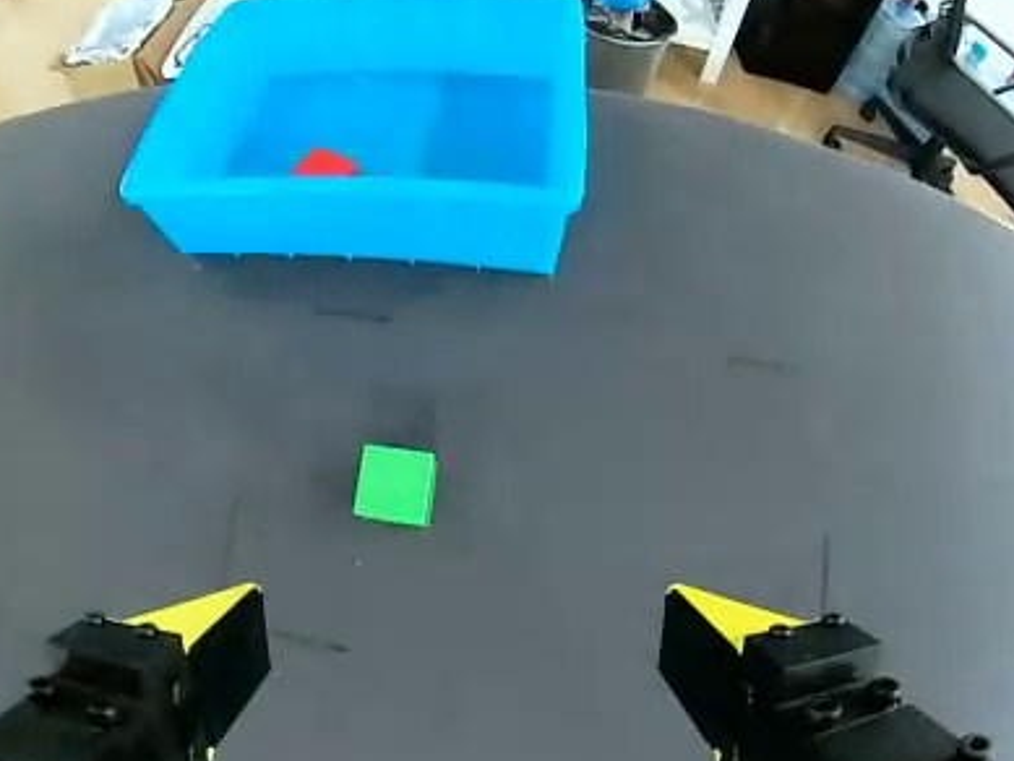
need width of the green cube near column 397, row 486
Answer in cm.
3.2 centimeters
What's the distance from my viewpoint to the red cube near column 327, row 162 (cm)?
25.8 centimeters
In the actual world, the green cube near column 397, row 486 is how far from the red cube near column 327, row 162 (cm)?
17.0 centimeters
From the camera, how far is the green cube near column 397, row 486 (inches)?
8.6 inches
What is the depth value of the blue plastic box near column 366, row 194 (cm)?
21.4 centimeters
